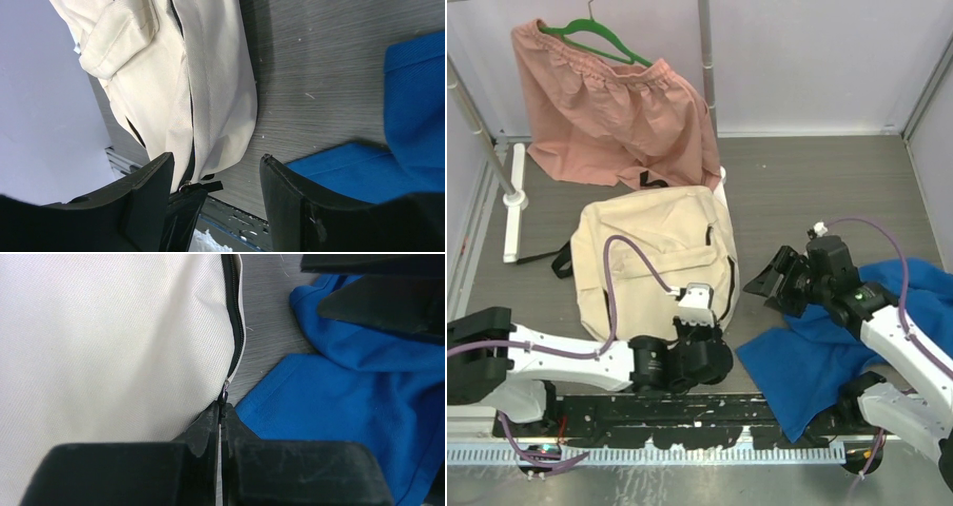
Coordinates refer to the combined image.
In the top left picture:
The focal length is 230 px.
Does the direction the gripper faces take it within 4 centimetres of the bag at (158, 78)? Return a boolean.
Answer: false
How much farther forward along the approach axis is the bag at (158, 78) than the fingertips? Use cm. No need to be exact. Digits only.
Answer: 11
